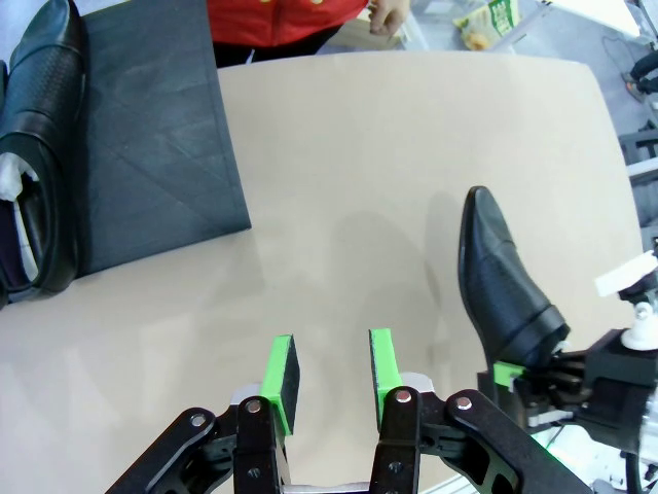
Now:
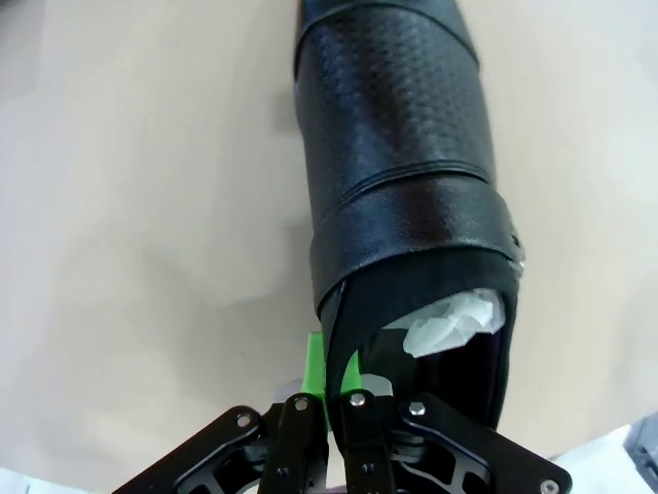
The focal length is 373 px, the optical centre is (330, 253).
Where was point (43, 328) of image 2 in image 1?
hidden
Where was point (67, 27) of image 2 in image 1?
[280, 257]
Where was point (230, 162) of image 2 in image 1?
[380, 316]
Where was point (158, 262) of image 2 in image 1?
[352, 368]
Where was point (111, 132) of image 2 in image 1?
[322, 312]
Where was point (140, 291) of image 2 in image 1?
[343, 384]
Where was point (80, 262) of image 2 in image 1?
[308, 379]
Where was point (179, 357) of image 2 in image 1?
[363, 413]
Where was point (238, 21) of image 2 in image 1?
[371, 255]
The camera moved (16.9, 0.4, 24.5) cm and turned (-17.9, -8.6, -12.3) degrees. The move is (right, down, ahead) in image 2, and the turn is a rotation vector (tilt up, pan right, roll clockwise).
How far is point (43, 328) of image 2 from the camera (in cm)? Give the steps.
Same point in image 1: hidden, so can't triangulate
Depth ≈ 19.5 cm
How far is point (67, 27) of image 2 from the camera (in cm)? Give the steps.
Same point in image 1: (280, 257)
Lens distortion: too large to triangulate
Depth ≈ 14.5 cm
